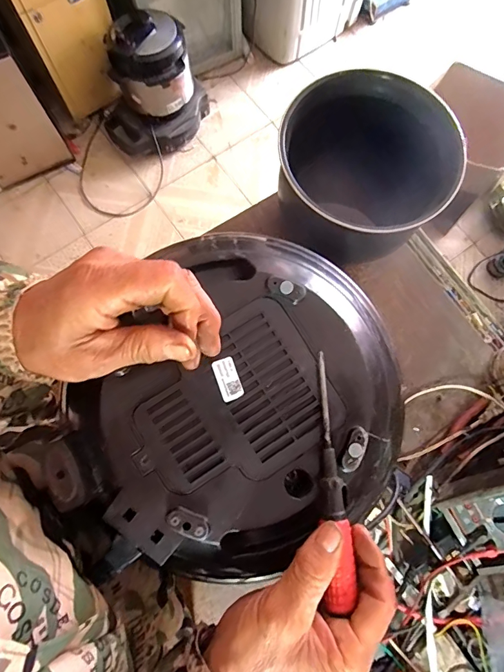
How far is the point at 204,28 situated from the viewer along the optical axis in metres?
1.63

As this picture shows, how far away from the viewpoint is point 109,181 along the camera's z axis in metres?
1.67

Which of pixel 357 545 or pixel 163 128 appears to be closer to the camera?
pixel 357 545

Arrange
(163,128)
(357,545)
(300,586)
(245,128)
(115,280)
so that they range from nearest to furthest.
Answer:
(115,280) → (300,586) → (357,545) → (163,128) → (245,128)

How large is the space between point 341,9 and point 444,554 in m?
2.07

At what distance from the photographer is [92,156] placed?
5.342 ft

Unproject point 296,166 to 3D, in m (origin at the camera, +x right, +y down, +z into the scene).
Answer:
(0.076, -0.292, 0.699)

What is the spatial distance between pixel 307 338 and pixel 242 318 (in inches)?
2.03

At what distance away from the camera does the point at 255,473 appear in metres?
0.29

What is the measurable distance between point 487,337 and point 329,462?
0.50m

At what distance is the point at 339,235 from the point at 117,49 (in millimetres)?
1192

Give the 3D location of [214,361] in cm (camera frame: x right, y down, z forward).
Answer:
(-2.7, 1.9, 29.6)

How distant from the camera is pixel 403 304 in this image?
25.26 inches

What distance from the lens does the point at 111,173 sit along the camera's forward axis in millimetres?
1664

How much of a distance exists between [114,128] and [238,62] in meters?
0.62

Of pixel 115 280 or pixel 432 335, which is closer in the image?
pixel 115 280

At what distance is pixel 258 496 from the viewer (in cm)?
28.7

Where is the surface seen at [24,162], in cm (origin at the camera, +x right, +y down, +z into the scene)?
(-87.2, -66.4, 155.6)

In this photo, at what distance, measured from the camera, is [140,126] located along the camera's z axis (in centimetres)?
152.1

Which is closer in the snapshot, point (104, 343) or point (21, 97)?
point (104, 343)

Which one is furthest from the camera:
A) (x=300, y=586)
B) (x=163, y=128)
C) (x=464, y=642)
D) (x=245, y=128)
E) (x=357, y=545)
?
(x=245, y=128)

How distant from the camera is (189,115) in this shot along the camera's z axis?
1.59m

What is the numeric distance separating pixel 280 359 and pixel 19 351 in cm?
17.1
